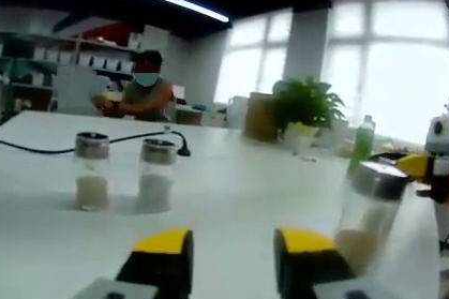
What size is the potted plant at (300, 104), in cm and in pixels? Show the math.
Physical size ≈ 30.2 cm
Endpoints: (282, 81), (318, 128)
Apparent size = √((318 - 282)² + (128 - 81)²) = 59 px
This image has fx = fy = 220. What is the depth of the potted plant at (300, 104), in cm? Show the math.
Depth = focal length × physical size / apparent size = 220 × 30.2 / 59 = 112.6 cm
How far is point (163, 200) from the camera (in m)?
0.28
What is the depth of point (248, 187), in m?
0.45
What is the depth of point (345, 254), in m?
0.18
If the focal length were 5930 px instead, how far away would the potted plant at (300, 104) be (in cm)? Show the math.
Depth = focal length × physical size / apparent size = 5930 × 30.2 / 59 = 3035.4 cm
